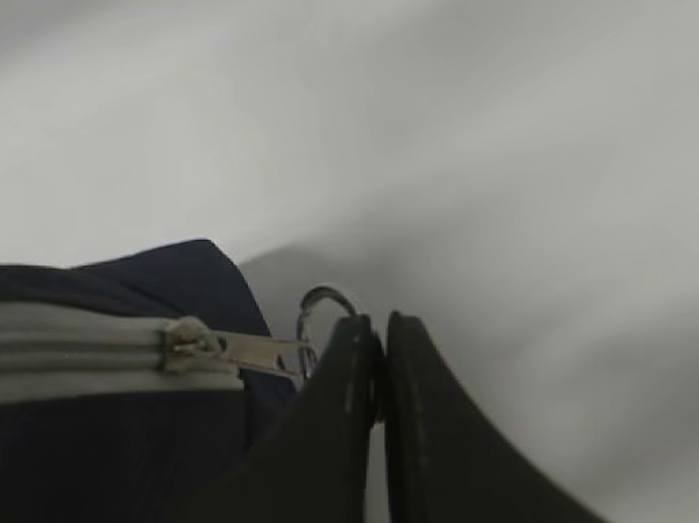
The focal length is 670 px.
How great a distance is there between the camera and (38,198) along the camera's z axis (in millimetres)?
347

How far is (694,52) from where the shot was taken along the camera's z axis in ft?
0.887

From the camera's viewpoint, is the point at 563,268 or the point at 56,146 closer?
the point at 563,268

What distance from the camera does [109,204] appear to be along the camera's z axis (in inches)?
13.09

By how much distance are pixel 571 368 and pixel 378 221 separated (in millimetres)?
99

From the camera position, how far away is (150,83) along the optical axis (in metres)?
0.351

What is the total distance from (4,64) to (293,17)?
0.173 meters

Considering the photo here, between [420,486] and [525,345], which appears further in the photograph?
[525,345]

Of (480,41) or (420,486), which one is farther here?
(480,41)

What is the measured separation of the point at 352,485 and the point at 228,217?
24.9 centimetres

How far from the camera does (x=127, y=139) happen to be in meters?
0.343

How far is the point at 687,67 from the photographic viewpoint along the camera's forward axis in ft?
0.883

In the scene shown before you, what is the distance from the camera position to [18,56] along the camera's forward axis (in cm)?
38.5

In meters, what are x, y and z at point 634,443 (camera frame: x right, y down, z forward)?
(0.097, 0.062, 0.229)

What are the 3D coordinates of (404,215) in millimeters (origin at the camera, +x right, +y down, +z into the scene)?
(23, -19, 284)

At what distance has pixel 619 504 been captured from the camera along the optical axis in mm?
225

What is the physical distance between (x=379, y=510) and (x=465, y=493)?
19.1 centimetres

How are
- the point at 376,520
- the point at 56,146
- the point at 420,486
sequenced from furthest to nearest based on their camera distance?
1. the point at 56,146
2. the point at 376,520
3. the point at 420,486

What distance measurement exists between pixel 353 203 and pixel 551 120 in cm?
9.2

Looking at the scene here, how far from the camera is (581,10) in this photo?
0.292 m

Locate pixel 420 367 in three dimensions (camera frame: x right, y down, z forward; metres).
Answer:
(0.010, 0.015, 0.098)

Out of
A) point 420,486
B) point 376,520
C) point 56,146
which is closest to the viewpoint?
point 420,486

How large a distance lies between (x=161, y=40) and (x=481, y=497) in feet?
1.125
